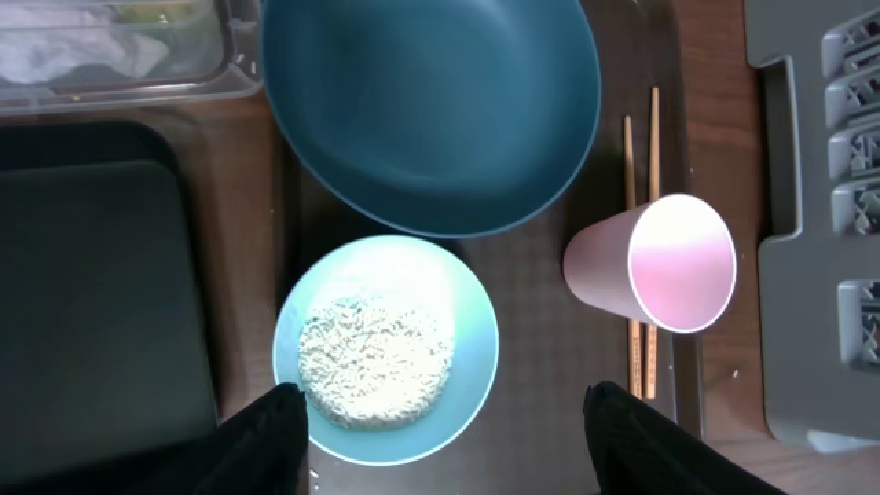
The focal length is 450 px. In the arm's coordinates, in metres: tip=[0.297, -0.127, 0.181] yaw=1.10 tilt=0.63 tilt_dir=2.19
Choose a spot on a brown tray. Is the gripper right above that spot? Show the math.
Brown tray: pixel (517, 454)
Going straight down, the gripper lands at: (346, 331)
Offset right in the image ≈ 0.117 m
Offset up in the image ≈ -0.086 m
Image right, in the arm's axes = (cos(yaw), sin(yaw)) = (cos(1.10), sin(1.10)) = (0.454, 0.891)
Image up, in the arm's axes = (-sin(yaw), cos(yaw)) = (-0.891, 0.454)
Move = offset right × image right + offset up × image up = 0.117 × (0.454, 0.891) + (-0.086) × (-0.891, 0.454) = (0.130, 0.065) m
New position = tip + move = (0.297, -0.127) + (0.130, 0.065) = (0.427, -0.062) m
Distance to move = √(0.130² + 0.065²) = 0.145 m
Lined up (within 0.02 m)? 0.145 ≥ 0.02, so no
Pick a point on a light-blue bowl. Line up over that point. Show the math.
Light-blue bowl: pixel (402, 263)
Going straight down, the gripper lands at: (346, 331)
Offset right in the image ≈ 0.031 m
Offset up in the image ≈ 0.040 m
Image right, in the arm's axes = (cos(yaw), sin(yaw)) = (cos(1.10), sin(1.10)) = (0.454, 0.891)
Image up, in the arm's axes = (-sin(yaw), cos(yaw)) = (-0.891, 0.454)
Move = offset right × image right + offset up × image up = 0.031 × (0.454, 0.891) + 0.040 × (-0.891, 0.454) = (-0.022, 0.046) m
New position = tip + move = (0.297, -0.127) + (-0.022, 0.046) = (0.275, -0.081) m
Distance to move = √((-0.022)² + 0.046²) = 0.051 m
Lined up before moving (within 0.02 m)? 0.051 ≥ 0.02, so no
